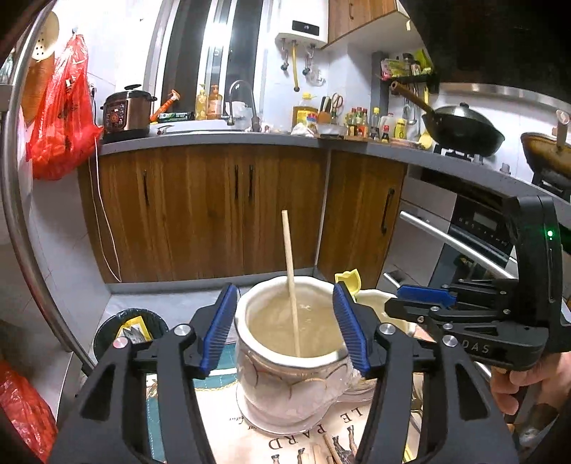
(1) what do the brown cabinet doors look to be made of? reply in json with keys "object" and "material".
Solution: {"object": "brown cabinet doors", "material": "wood or wood-look panel"}
(2) Could you estimate how far the point at (313, 149) is from the camera? Answer in inches. Answer in a sentence.
Solution: From where the picture was taken, the point at (313, 149) is about 38.0 inches away.
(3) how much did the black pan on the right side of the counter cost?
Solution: i can't tell its price from the photo.
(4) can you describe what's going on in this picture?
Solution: it's a kitchen seen from a gripper camera, with dark gripper fingers with blue pads in front of a whitish cup-like container that has a thin stick standing in it. behind it there are brown wooden cabinets under a dark counter holding a cooker, a faucet, bottles and a wok-like pan. a hand is visible at the right, and a red plastic bag hangs on the left.
(5) From this vantage point, how far off is the point at (419, 358)? Answer in inches. Answer in a sentence.
Solution: Judging by eye, the point at (419, 358) is 2.6 inches from the camera.
